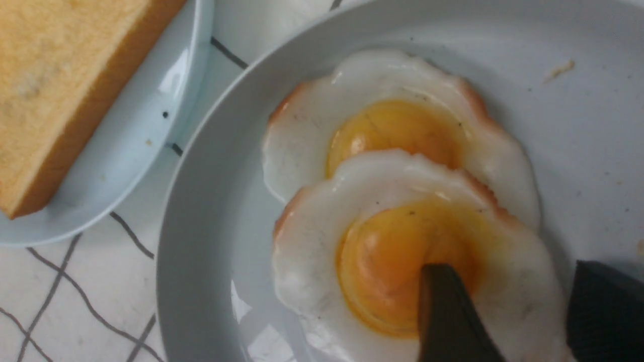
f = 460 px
How far into the scene is pixel [214, 301], counting from the camera (cm)? Answer: 16.3
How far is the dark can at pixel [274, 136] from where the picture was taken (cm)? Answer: Not in the image
Where in the image do you see a grey plate, and how far from the camera (in cm)? Answer: [201, 225], 15.6 cm
